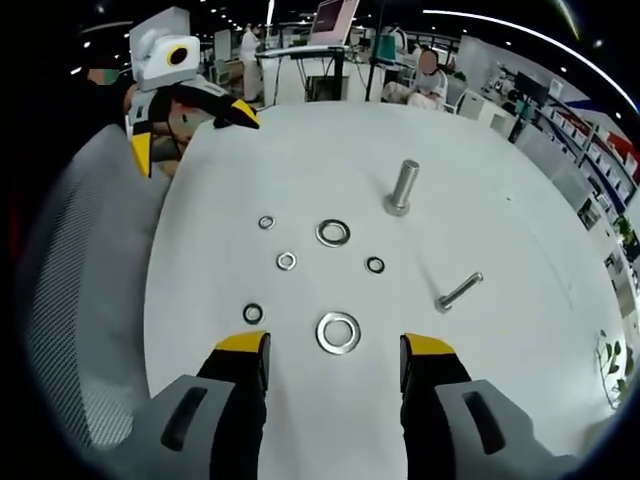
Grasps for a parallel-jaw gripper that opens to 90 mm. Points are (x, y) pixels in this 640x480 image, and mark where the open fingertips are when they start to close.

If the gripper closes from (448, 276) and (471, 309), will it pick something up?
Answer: Yes

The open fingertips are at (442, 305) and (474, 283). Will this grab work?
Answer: Yes

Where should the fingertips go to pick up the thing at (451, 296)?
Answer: [[443, 266], [474, 320]]

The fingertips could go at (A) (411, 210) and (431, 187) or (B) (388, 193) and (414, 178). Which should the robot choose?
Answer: B

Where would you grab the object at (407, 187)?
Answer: [[380, 185], [423, 186]]

